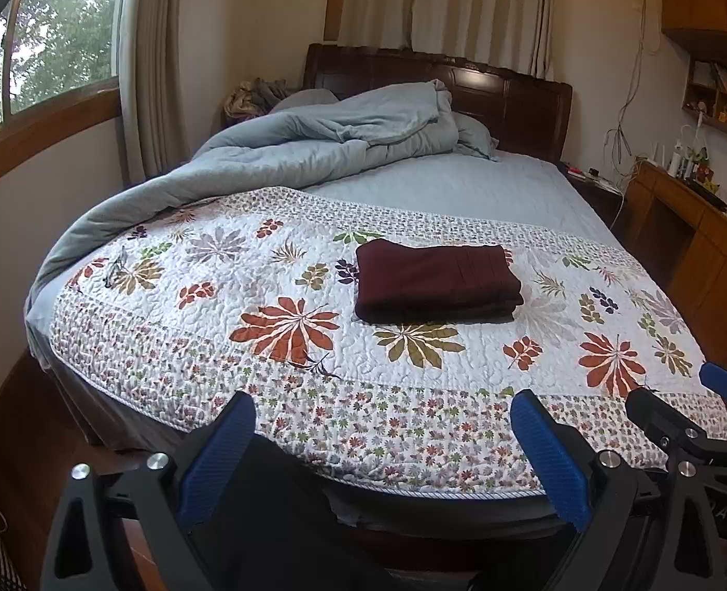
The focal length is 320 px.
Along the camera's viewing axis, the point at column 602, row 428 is 14.4 in out.
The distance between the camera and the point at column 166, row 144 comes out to 49.4 in.
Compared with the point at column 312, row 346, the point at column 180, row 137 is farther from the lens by 33.4 in.
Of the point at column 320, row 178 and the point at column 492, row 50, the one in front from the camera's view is the point at column 320, row 178.
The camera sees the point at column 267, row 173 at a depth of 36.8 in.
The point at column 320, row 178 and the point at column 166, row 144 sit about 36.6 in from each other.
